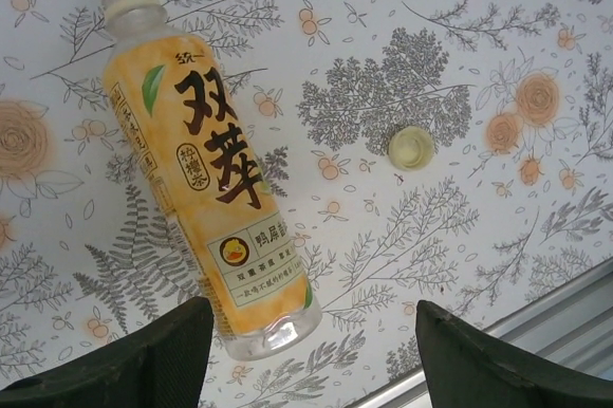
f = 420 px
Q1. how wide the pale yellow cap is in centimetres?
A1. 3.2 centimetres

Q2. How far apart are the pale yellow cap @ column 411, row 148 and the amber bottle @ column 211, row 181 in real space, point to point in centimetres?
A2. 15.6 centimetres

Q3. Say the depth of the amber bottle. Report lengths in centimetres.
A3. 20.9 centimetres

